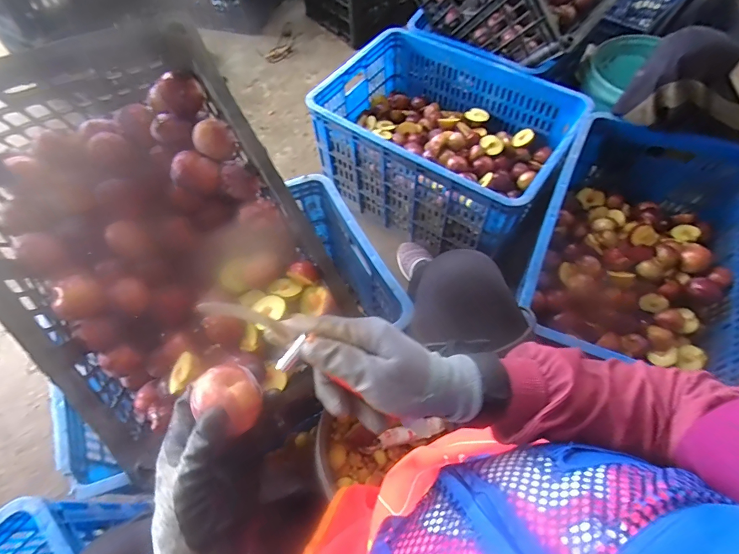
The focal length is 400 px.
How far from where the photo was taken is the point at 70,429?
55.7 cm

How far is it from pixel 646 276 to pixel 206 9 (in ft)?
5.686

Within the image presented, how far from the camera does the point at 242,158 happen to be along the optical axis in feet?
1.789

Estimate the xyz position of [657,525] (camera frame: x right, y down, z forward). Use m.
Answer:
(0.151, 0.131, 0.211)

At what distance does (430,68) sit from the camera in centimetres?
105.4

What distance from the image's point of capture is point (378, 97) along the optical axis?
3.671 ft

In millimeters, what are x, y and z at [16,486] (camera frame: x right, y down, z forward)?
(-813, 483, 924)

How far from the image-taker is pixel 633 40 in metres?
1.061

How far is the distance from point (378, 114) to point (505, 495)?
1.018 metres

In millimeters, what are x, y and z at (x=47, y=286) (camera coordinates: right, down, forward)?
(-424, 12, 527)

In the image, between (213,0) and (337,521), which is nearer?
(337,521)

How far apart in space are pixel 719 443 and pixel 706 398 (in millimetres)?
43

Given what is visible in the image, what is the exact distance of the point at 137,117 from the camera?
1.859 feet

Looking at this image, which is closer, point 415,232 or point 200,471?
point 200,471

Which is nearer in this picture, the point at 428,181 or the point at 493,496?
the point at 493,496

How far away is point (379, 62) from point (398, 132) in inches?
7.52

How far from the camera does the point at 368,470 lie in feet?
2.117

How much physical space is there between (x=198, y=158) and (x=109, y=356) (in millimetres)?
299

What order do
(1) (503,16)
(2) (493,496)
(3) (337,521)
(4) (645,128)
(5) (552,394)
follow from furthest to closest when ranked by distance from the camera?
(1) (503,16), (4) (645,128), (3) (337,521), (5) (552,394), (2) (493,496)

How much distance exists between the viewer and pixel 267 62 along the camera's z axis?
4.987 feet

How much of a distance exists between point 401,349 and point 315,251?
299mm

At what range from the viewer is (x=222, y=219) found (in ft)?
1.891

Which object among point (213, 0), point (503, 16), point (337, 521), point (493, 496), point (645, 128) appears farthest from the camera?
point (213, 0)
